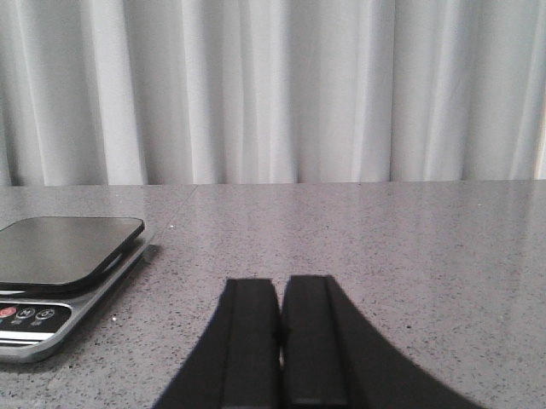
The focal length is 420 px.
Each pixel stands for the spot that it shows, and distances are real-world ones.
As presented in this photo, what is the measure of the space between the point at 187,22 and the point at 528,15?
20.86 inches

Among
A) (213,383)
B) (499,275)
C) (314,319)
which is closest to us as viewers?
(213,383)

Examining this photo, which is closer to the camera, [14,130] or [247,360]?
[247,360]

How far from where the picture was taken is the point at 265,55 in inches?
26.98

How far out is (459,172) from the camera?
717mm

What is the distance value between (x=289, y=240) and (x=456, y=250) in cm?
17.8

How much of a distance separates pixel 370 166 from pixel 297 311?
64.8 cm

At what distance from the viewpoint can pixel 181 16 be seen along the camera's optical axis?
2.235ft

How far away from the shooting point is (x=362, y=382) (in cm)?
6.4

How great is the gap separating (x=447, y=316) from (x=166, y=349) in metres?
0.216

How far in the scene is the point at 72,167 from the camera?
75.9 cm

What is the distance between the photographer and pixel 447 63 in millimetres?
664

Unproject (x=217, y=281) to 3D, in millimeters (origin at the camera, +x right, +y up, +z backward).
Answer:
(-49, -81, -393)

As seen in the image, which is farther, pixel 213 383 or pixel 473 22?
pixel 473 22

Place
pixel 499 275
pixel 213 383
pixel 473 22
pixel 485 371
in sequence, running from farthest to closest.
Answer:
pixel 473 22 → pixel 499 275 → pixel 485 371 → pixel 213 383

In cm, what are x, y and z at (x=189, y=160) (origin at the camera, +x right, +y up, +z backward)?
(-14.4, 6.1, -75.1)

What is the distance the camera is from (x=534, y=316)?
13.02 inches

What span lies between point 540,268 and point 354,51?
0.419m

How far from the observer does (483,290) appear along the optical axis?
37.1 cm

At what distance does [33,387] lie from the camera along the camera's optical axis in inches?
10.63

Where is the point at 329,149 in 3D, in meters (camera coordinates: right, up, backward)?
(0.103, 0.078, -0.727)

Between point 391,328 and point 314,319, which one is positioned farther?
point 391,328

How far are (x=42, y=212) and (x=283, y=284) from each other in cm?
40.0
